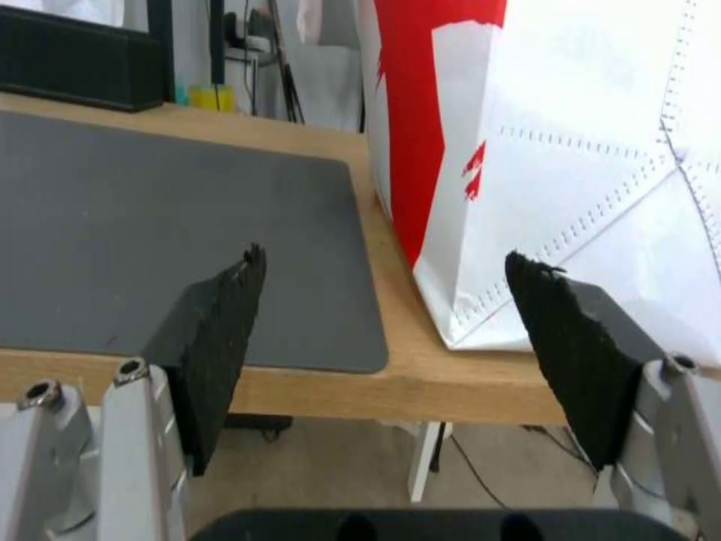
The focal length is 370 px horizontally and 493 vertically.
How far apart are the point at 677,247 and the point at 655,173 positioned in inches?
1.36

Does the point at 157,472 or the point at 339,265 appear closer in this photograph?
the point at 157,472

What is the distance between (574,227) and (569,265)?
0.051 ft

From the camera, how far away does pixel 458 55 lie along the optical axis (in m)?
0.19

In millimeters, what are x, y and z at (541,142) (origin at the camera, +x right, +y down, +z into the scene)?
(91, -48, 184)

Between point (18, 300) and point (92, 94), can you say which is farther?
point (92, 94)

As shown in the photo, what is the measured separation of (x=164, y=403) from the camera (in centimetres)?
8.0

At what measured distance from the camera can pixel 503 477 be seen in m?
1.16

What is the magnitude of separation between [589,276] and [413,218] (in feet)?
0.33

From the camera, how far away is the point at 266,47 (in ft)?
6.69

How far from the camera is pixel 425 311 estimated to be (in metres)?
0.24

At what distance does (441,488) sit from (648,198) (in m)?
1.03

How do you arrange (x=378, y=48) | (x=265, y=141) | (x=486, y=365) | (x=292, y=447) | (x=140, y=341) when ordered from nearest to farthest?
1. (x=140, y=341)
2. (x=486, y=365)
3. (x=378, y=48)
4. (x=265, y=141)
5. (x=292, y=447)

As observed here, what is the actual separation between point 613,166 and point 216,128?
57.6 centimetres

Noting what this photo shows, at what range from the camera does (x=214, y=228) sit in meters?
0.29

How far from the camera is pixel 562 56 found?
176 millimetres

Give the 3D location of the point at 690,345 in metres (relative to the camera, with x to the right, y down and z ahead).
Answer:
(0.188, 0.032, 0.208)

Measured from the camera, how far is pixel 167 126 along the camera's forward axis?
565 mm

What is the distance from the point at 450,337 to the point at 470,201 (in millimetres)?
58

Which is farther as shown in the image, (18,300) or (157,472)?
(18,300)

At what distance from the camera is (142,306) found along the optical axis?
0.20 meters

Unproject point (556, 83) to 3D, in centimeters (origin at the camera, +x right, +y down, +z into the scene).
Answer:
(9.5, -6.9, 17.8)

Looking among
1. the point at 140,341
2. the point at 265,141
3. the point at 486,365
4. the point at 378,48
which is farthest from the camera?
the point at 265,141
